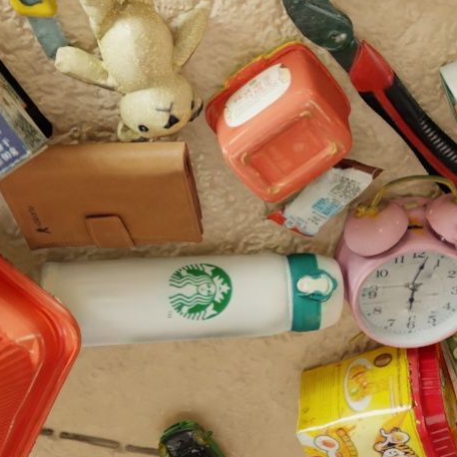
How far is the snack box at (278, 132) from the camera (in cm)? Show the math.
Edges: (226, 163), (339, 84)
Actual size parallel to the image plane ≈ 9.5 cm
Apparent size = √((339 − 226)² + (163 − 84)²) = 138 px
Focal length ≈ 920 px
Depth = focal length × actual size / apparent size = 920 × 9.5 / 138 = 63.3 cm
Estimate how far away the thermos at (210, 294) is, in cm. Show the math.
Edges: (41, 287), (342, 273)
Actual size parallel to the image plane ≈ 23.0 cm
Apparent size = √((342 − 41)² + (287 − 273)²) = 301 px
Depth = focal length × actual size / apparent size = 920 × 23.0 / 301 = 70.3 cm
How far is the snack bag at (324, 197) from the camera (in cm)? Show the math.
Edges: (287, 228), (368, 165)
Actual size parallel to the image plane ≈ 7.7 cm
Apparent size = √((368 − 287)² + (228 − 165)²) = 103 px
Depth = focal length × actual size / apparent size = 920 × 7.7 / 103 = 68.8 cm
